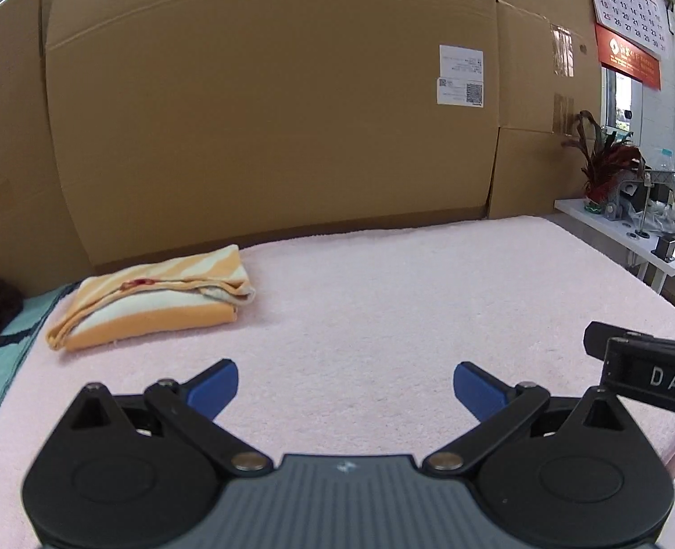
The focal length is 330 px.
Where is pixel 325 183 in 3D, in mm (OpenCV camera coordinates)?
(-17, -123, 444)

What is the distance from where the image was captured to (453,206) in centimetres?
50.8

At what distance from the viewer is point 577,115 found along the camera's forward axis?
47.6 cm

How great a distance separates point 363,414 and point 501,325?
0.497ft

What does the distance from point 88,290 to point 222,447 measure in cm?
37.3

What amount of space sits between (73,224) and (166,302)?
25.7 cm

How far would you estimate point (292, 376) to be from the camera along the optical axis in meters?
0.251

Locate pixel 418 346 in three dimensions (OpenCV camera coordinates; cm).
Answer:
(6.7, 5.9, 26.6)

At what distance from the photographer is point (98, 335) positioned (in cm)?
28.8

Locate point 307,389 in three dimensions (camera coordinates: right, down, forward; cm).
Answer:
(-2.3, 8.5, 23.6)

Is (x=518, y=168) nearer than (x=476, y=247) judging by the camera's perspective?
No

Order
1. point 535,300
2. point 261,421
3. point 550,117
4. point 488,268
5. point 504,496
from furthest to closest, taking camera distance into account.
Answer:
point 550,117 > point 488,268 > point 535,300 > point 261,421 > point 504,496

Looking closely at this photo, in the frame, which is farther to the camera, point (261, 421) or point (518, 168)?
point (518, 168)

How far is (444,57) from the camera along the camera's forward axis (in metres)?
0.375

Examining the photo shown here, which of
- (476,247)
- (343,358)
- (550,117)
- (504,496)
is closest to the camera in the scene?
(504,496)

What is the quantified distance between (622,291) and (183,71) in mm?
587

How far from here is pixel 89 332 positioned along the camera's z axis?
0.283m

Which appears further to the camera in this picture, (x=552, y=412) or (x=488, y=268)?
(x=488, y=268)

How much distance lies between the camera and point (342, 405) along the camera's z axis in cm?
22.0

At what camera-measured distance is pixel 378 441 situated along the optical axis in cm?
19.0

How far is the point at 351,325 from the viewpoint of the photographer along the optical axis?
29.9cm

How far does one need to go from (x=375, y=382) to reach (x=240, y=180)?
1.018 ft

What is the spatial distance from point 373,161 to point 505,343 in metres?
0.299
